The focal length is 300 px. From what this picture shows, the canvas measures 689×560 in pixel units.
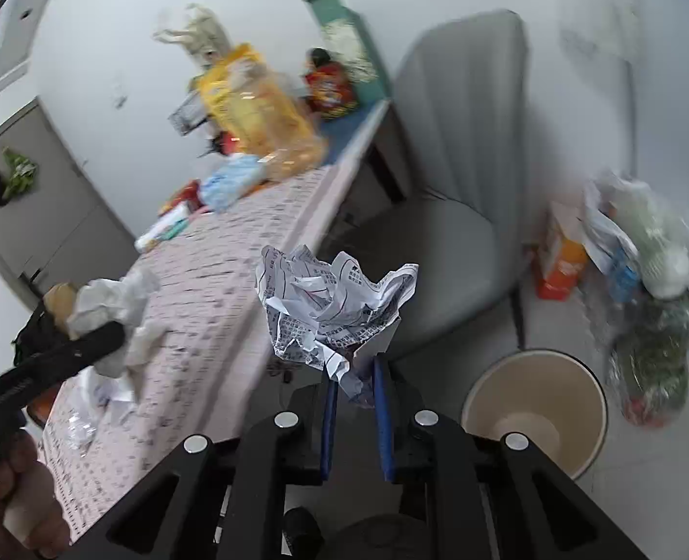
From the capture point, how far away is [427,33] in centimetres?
51.4

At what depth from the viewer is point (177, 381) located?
242mm

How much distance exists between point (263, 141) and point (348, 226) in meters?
0.68

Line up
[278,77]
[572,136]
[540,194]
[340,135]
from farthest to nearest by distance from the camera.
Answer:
[540,194], [572,136], [340,135], [278,77]

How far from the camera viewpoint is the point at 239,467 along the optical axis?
5.6cm

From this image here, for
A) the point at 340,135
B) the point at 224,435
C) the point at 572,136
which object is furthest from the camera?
the point at 572,136

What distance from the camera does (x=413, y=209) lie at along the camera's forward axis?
0.78 m

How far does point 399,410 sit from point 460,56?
2.186 ft

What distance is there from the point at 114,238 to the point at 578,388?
7.649ft

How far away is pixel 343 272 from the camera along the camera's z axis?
4.85 inches

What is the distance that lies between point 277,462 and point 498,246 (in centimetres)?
53.5

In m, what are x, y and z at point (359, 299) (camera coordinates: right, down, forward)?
(0.006, 0.008, 0.118)

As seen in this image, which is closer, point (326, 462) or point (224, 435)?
point (326, 462)

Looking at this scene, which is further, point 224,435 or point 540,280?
point 540,280

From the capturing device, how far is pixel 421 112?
0.64 meters

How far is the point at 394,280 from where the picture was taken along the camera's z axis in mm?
121

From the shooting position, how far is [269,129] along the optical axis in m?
0.42

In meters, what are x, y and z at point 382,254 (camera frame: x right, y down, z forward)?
(0.092, -0.060, 0.710)

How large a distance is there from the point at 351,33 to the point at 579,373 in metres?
0.86

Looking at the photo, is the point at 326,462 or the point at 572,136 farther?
the point at 572,136

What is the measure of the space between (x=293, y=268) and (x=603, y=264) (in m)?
0.85

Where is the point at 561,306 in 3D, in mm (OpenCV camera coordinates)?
(734, 86, 817)

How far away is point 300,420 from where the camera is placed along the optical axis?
76 millimetres
